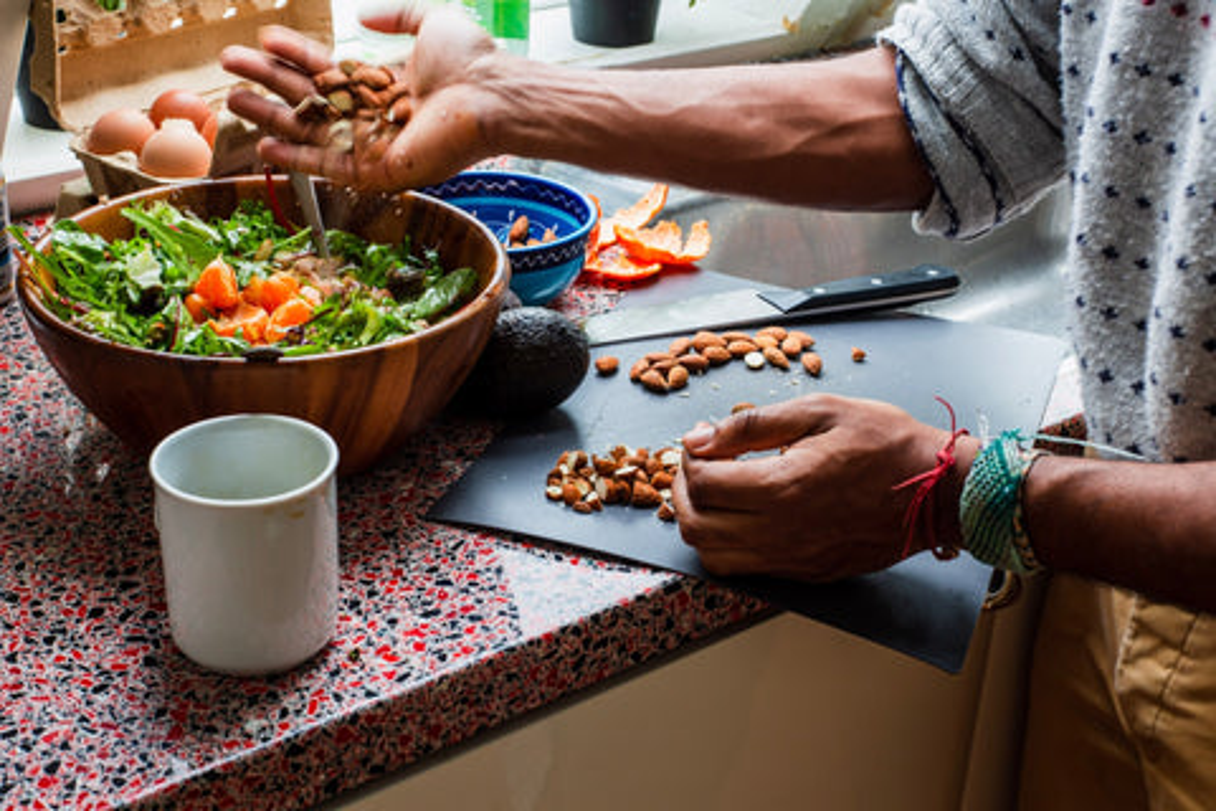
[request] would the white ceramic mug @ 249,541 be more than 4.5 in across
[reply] no
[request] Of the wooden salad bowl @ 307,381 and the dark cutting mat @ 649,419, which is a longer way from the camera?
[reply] The dark cutting mat is further away.
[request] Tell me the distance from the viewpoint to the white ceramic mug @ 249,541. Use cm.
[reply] 85.1 cm, roughly.
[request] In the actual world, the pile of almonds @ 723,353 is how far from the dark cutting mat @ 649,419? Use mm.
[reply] Close to 86 mm.
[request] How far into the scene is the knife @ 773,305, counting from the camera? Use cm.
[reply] The knife @ 773,305 sits about 124.0 cm away.
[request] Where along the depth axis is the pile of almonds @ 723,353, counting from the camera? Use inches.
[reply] Roughly 46.4 in.
